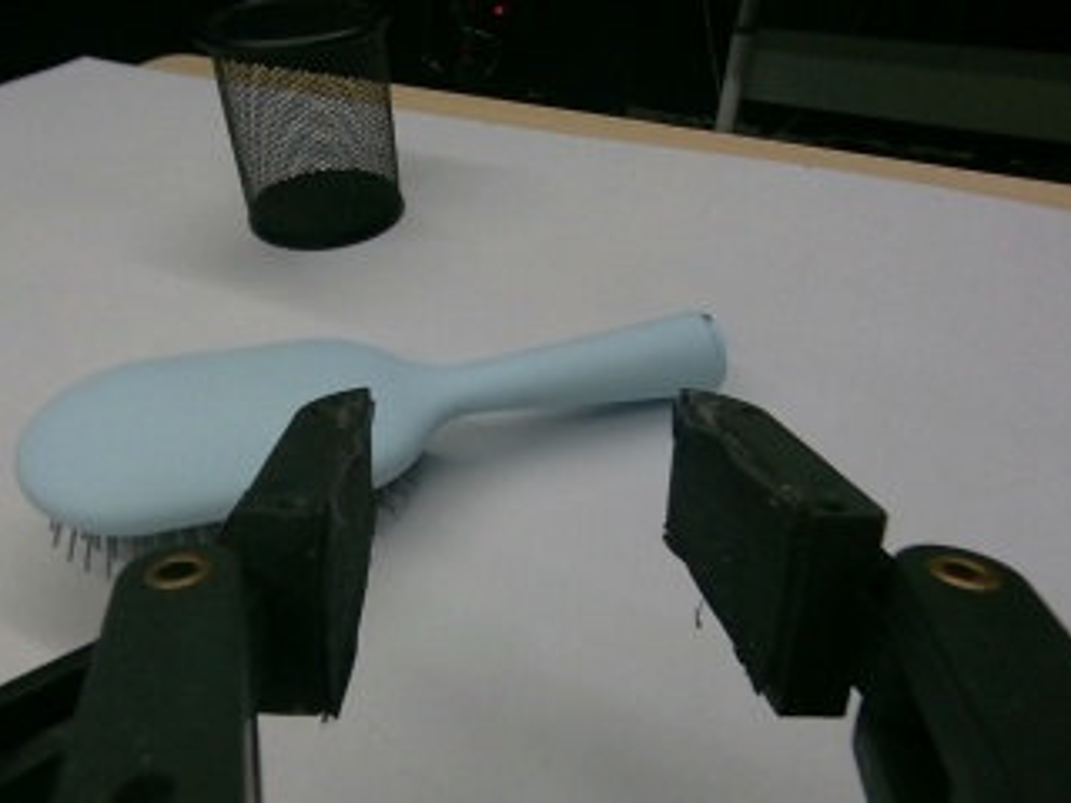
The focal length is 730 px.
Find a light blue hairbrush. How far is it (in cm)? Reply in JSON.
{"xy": [145, 450], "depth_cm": 19.6}
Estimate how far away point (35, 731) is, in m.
0.06
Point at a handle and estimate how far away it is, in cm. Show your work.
Pixel: (630, 363)
Edge pixels: (583, 341), (593, 403)
Apparent size = √((593 − 583)² + (403 − 341)²) = 63 px
True size ≈ 2.1 cm
Distance = focal length × true size ÷ apparent size = 730 × 2.1 ÷ 63 = 24.3 cm
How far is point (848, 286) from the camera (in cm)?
31.9
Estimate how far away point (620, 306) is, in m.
0.32
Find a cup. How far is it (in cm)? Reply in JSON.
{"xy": [296, 51], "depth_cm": 30.0}
